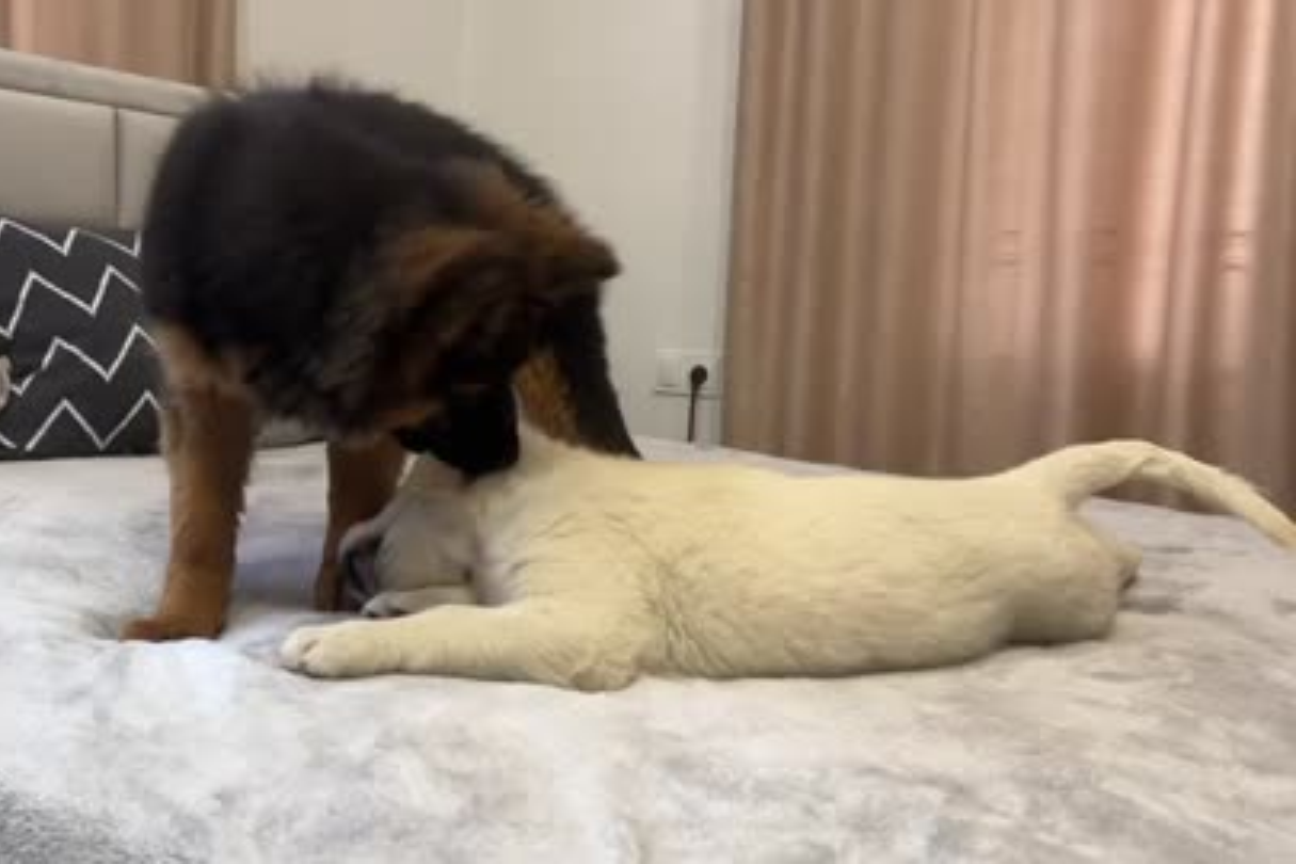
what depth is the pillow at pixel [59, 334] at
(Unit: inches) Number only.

77.9

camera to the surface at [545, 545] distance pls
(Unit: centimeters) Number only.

121.6

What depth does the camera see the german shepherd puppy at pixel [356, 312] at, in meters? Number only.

1.159

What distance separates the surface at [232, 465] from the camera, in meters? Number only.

1.337

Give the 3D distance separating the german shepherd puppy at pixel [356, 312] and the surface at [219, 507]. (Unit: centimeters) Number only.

22.3

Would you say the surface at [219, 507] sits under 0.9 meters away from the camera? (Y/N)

N.

